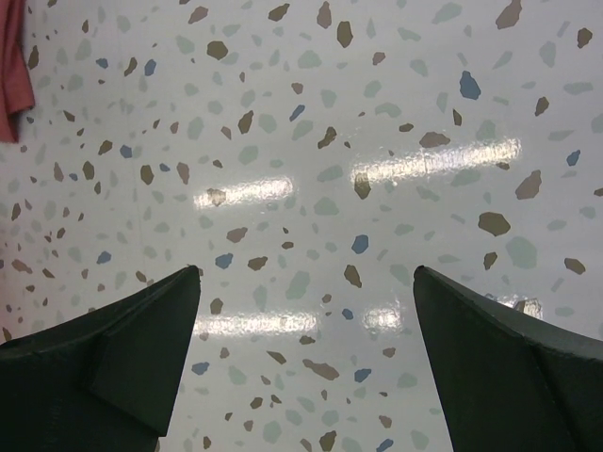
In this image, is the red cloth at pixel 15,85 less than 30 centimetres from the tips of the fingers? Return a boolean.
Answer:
false
